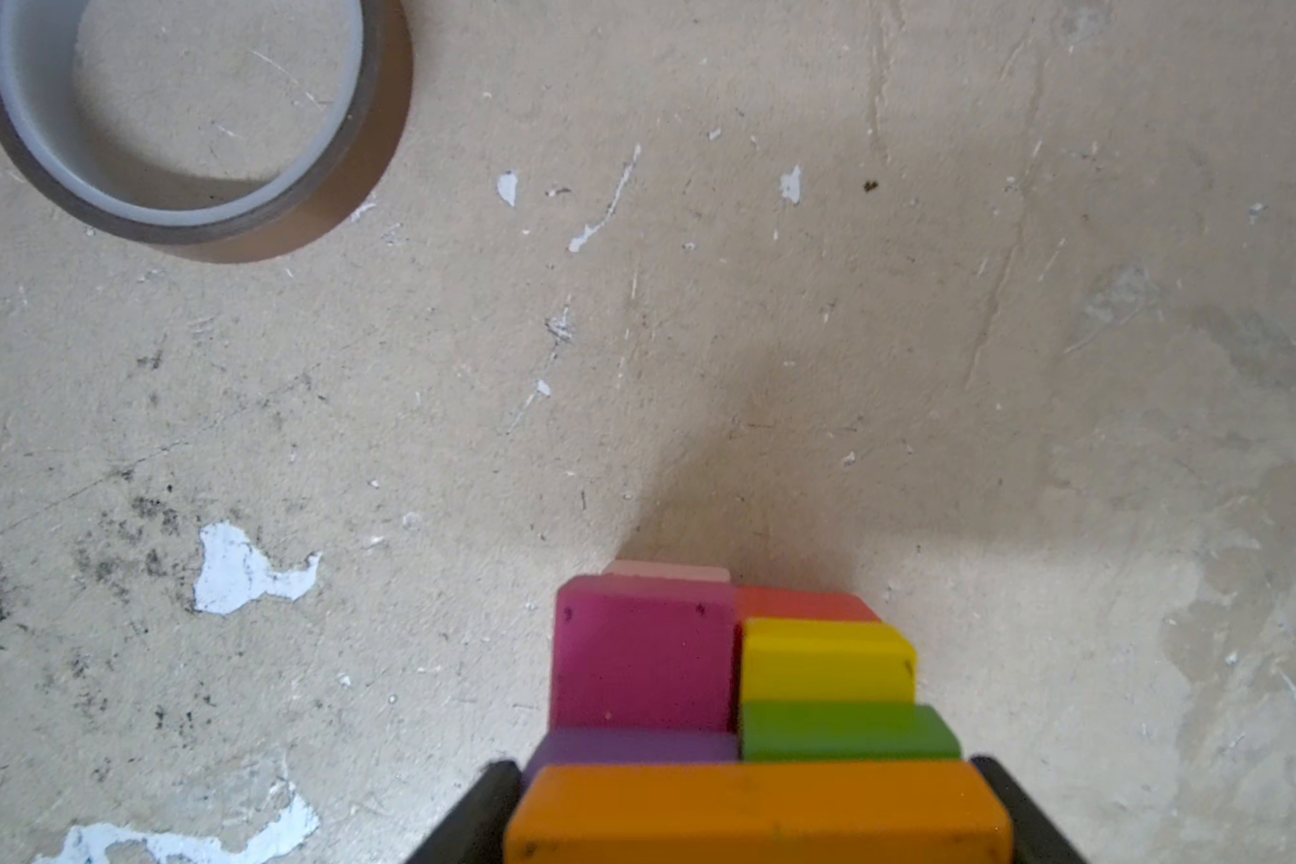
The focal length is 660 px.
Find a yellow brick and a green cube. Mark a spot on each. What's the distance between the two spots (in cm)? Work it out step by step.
Yellow brick: at (803, 659), depth ~ 10.2 cm
Green cube: at (854, 743), depth ~ 9.1 cm
Gap in the image plane ~ 1.0 cm
Depth gap = 10.2 - 9.1 = 1.1 cm
Distance = sqrt(gap in the image plane**2 + depth gap**2) = sqrt(1.0**2 + 1.1**2) = 1.5 cm
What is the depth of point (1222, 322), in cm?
16.8
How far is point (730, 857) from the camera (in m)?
0.071
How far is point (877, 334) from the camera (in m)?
0.166
